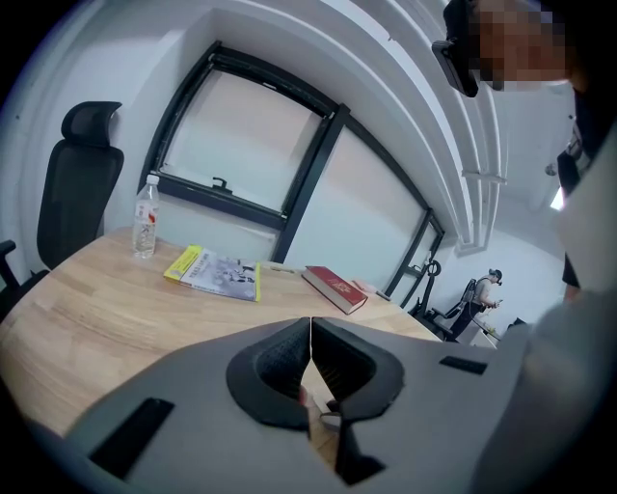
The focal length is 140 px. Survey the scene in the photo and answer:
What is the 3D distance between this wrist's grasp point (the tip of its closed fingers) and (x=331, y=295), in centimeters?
47.5

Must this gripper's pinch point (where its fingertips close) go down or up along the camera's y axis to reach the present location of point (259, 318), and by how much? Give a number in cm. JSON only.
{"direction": "down", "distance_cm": 12.8}

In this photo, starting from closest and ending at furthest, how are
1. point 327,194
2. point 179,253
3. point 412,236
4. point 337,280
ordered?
point 179,253, point 337,280, point 327,194, point 412,236

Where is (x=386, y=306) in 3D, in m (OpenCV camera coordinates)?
(0.431, 0.336, 0.719)

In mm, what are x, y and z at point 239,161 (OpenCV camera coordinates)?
(-406, -499, 745)

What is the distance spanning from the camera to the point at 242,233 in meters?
0.90

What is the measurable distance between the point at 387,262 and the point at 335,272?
2.590ft

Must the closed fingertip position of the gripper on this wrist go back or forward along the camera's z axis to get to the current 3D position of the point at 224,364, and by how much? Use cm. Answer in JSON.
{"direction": "back", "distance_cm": 6.1}

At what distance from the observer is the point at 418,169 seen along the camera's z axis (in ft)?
3.49

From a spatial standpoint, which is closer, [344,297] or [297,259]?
[344,297]

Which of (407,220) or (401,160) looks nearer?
(401,160)

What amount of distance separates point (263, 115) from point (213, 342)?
1.06 meters

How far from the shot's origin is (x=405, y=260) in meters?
1.82

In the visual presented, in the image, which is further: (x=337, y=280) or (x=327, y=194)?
(x=327, y=194)

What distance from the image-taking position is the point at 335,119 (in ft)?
2.51

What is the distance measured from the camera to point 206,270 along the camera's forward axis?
0.38 metres

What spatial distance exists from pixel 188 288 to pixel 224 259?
19.0cm

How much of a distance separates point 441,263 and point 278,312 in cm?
302.0

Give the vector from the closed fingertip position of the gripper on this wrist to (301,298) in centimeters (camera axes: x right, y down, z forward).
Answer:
(-3.3, 13.1, 38.3)

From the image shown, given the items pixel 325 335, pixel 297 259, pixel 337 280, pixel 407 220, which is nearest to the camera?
pixel 325 335

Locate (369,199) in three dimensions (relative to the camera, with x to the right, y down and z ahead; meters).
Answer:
(0.552, -0.421, 1.221)

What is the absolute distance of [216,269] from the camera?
1.336 feet

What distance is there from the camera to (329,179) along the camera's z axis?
3.311ft

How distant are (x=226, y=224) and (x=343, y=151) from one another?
38.41 inches

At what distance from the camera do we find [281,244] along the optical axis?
948 mm

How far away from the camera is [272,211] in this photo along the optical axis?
0.90 metres

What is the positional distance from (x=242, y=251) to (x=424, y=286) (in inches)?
118.72
